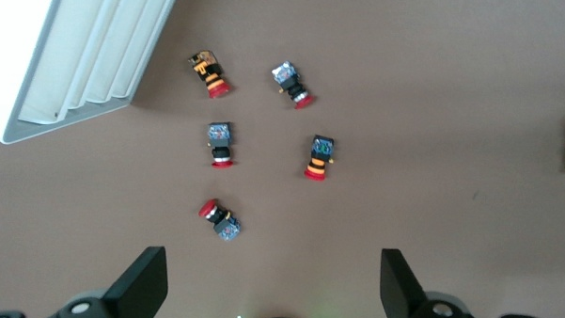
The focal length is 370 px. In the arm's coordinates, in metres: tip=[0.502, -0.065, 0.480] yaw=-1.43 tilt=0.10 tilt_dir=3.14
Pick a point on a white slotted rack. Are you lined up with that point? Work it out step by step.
White slotted rack: at (82, 23)
Spot straight below the gripper: (294, 116)
Gap right in the image ≈ -0.223 m
Gap up in the image ≈ 0.139 m
Image right, in the arm's axes = (cos(yaw), sin(yaw)) = (cos(-1.43), sin(-1.43)) = (0.140, -0.990)
Image up, in the arm's axes = (-sin(yaw), cos(yaw)) = (0.990, 0.140)
Move = gap right * image right + gap up * image up = -0.223 * (0.140, -0.990) + 0.139 * (0.990, 0.140) = (0.106, 0.240) m
Target = tip + move = (0.502, -0.065) + (0.106, 0.240) = (0.608, 0.175) m
Distance to move = sqrt(0.106^2 + 0.240^2) = 0.262 m
Lined up (within 0.02 m)? 0.262 >= 0.02, so no
